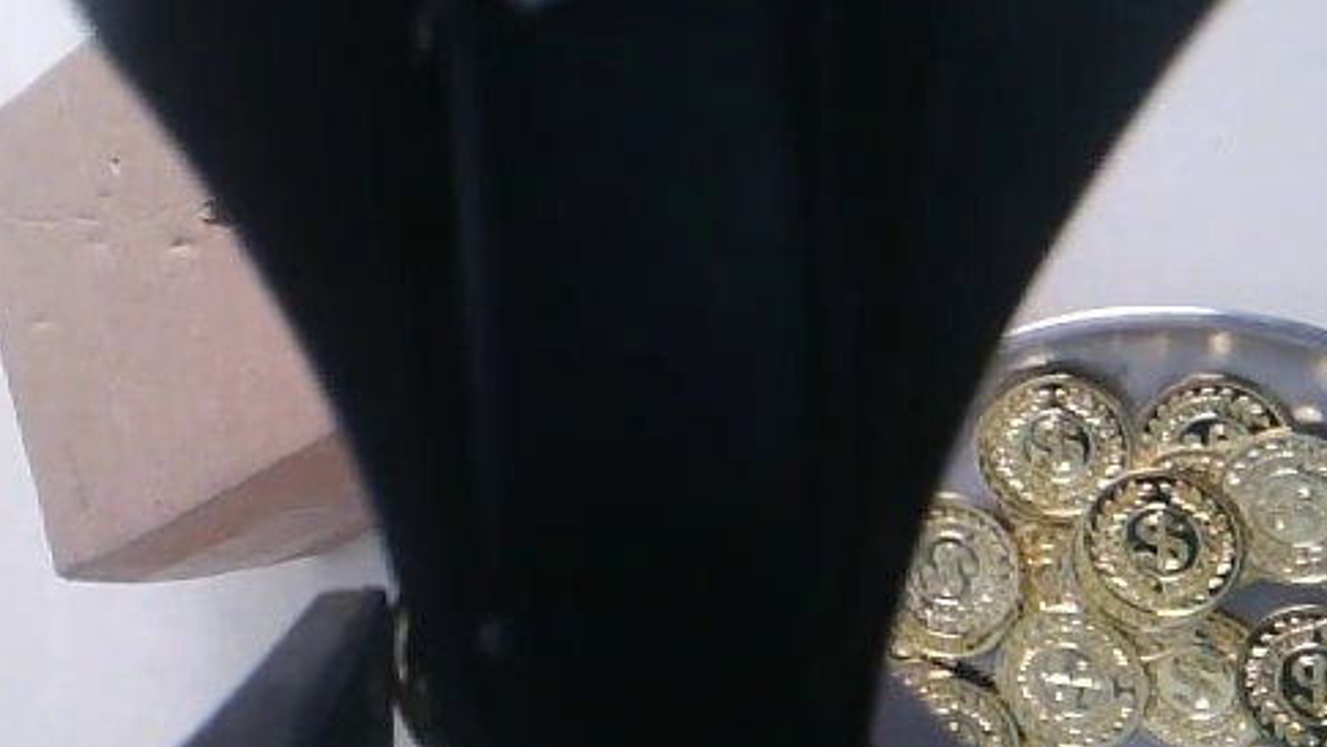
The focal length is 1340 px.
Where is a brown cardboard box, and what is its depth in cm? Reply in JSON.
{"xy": [176, 420], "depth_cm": 33.7}
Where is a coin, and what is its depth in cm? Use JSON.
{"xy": [1320, 679], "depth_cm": 30.3}
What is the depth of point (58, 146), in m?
0.369
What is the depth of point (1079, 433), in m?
0.327
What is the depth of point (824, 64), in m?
0.062
